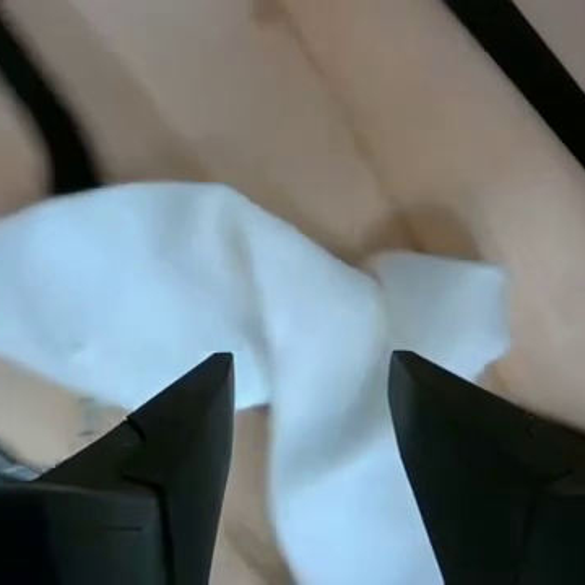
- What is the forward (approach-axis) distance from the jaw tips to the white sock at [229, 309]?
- ~7.7 centimeters
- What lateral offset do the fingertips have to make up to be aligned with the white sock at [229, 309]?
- left by 2.6 centimeters
